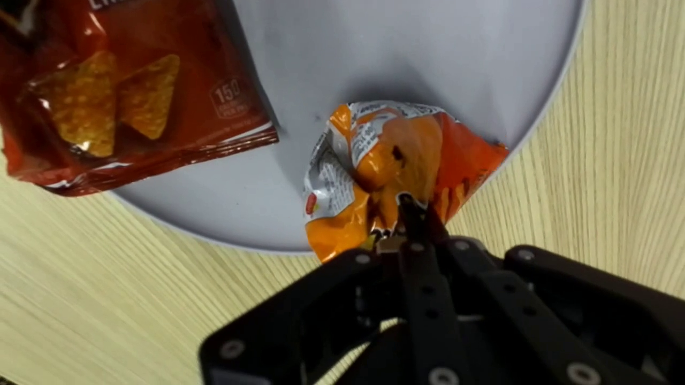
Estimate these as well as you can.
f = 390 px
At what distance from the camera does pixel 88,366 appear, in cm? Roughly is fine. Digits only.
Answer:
36
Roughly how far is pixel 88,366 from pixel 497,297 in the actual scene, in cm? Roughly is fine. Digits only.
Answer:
41
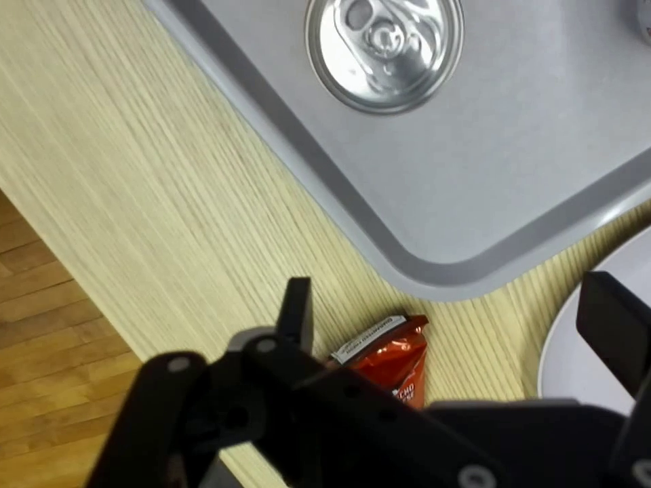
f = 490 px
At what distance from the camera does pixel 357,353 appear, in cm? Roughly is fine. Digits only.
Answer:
31
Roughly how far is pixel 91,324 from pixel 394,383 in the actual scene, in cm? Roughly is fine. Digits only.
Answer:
118
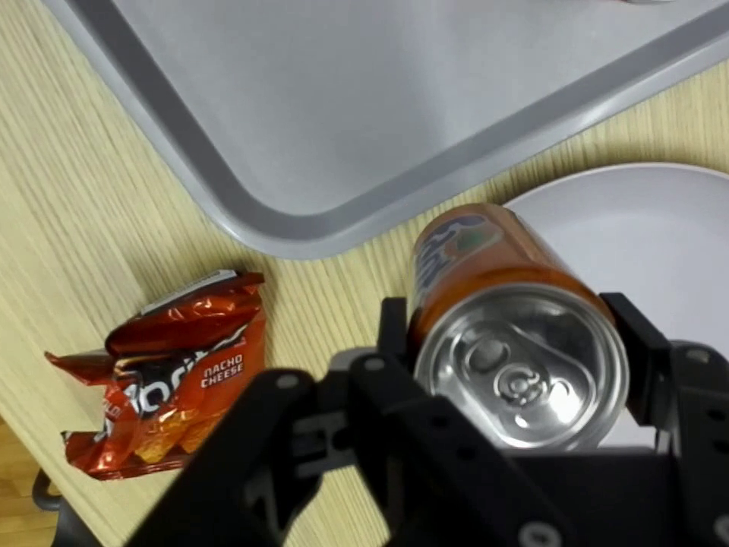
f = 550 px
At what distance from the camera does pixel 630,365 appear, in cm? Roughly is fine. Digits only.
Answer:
14
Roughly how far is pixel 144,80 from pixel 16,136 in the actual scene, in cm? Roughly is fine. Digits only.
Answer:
8
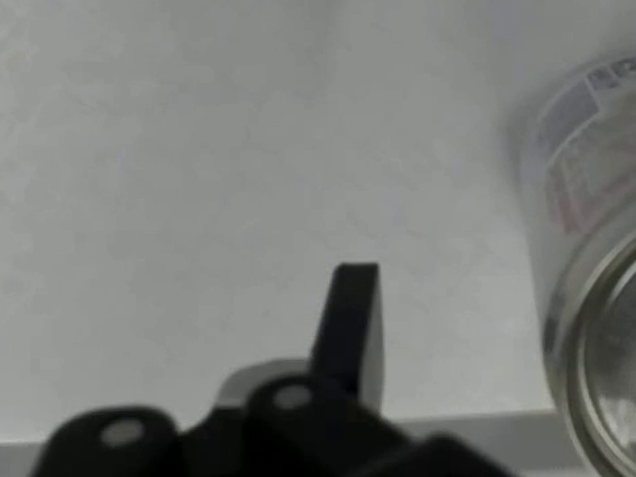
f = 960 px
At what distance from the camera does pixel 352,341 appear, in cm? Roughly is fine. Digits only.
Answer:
13
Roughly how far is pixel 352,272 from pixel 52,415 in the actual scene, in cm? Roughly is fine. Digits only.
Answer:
14
